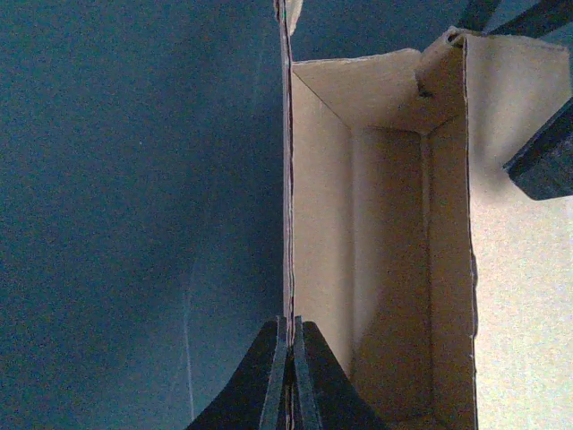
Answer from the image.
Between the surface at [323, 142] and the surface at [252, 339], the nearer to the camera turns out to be the surface at [323, 142].
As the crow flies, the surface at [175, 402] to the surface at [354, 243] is 14.7 cm.
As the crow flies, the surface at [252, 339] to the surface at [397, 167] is 13.5 cm.
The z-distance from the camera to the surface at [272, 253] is 21.8 cm.
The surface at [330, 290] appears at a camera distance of 18.3 cm.
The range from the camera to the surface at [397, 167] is 20.3 cm.
